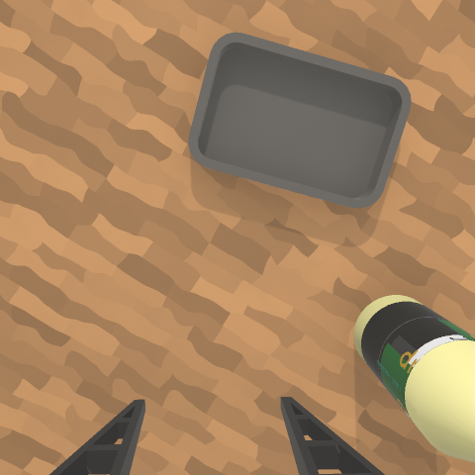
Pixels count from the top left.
### The spot at pixel 118,71, the bottle: which is nearer to the fingertips? Format: JSON
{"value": "bottle"}

### Sideways, where's the tray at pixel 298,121 compared to the fingertips, in cm? Format: JSON Positive means right.
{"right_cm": 5.4}

### Does the spot at pixel 263,92 lie on the left-hand or right-hand side of the gripper? Format: JSON
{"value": "right"}

### How much left-right adjustment before the fingers are lined up with the spot at pixel 66,215, in cm? Format: JSON Count right as positive.
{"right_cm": -9.5}

### wrist view, how much up or down to line the jaws with the spot at pixel 263,92, in cm? Format: JSON Use signs: + is down.
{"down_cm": -14.2}

